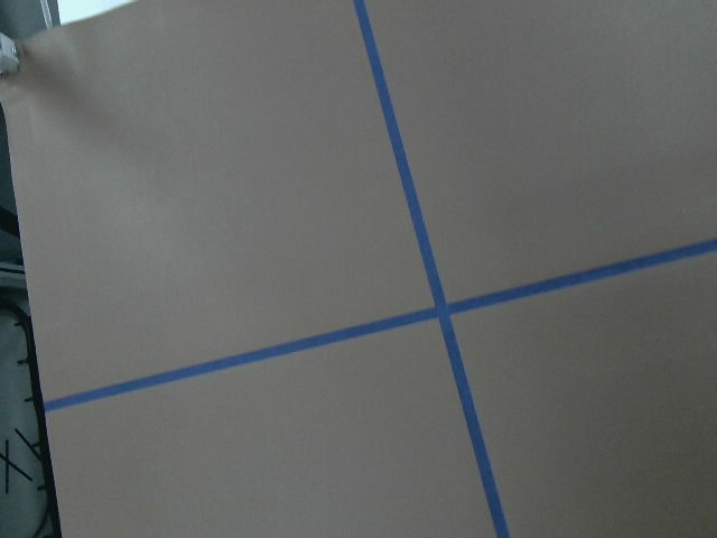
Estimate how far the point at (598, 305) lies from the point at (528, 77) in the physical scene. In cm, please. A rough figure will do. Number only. 20
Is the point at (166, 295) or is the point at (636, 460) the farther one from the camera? point at (166, 295)
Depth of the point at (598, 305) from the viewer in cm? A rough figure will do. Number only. 42
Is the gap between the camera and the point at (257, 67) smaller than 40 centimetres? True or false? false
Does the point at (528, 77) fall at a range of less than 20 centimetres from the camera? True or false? false
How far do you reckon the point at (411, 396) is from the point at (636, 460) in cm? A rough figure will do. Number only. 18
